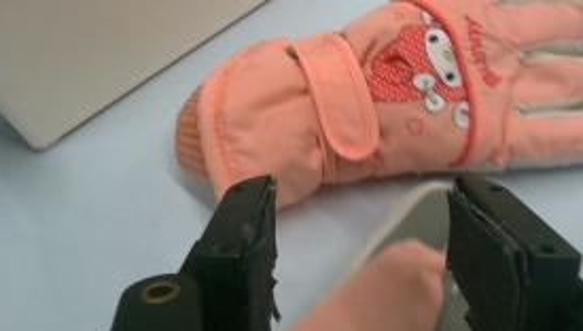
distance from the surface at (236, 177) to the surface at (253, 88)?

About 3.8 centimetres.

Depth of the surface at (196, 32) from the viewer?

About 27.4 centimetres.

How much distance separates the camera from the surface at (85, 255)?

About 21.2 centimetres.

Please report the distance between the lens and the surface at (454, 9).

About 19.8 centimetres.

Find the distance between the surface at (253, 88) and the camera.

About 19.3 centimetres.

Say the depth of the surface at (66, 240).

About 21.8 centimetres.

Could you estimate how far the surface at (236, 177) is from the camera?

About 18.6 centimetres.

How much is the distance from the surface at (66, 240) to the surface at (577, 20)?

About 25.8 centimetres.

